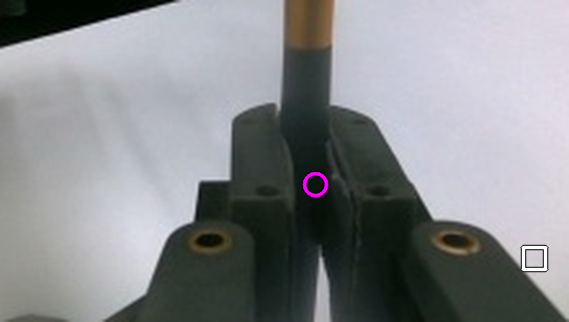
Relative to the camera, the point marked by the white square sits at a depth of 10.2 inches.
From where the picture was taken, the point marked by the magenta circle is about 3.7 inches away.
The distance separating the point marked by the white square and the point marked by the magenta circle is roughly 7.8 inches.
